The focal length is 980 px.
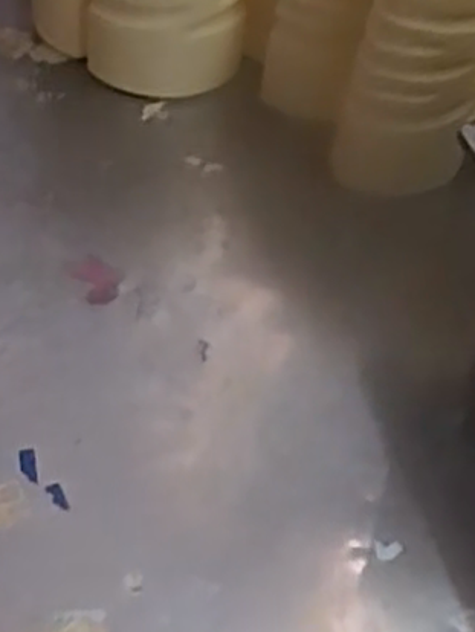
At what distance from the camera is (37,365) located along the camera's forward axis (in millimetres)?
509

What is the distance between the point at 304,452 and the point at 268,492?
30mm

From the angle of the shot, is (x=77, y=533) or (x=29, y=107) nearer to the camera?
(x=77, y=533)

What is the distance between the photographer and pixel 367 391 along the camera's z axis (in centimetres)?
52.9

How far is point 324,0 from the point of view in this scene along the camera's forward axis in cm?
61.3

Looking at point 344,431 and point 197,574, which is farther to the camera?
point 344,431

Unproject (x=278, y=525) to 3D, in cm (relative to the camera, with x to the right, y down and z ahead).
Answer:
(1.9, 9.6, 46.7)

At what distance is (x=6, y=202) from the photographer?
23.66 inches

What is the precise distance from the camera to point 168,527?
45.8cm

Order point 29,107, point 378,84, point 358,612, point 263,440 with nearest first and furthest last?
point 358,612, point 263,440, point 378,84, point 29,107

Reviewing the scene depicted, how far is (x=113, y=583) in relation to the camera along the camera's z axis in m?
0.436

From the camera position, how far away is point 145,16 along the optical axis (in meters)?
0.625

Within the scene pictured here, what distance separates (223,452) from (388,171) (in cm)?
24.2

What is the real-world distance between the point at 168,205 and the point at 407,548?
256mm

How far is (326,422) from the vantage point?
0.508m

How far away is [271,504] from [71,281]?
0.174m

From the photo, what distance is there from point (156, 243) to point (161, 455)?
0.492 feet

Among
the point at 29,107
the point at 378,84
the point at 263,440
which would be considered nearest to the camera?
the point at 263,440

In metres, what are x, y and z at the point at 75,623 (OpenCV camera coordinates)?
(-0.067, 0.127, 0.420)

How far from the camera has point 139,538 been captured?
45.2cm

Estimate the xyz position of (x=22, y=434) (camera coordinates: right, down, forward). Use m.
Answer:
(-0.104, 0.057, 0.478)

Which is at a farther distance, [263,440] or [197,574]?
[263,440]

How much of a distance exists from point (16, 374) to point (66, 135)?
205 millimetres
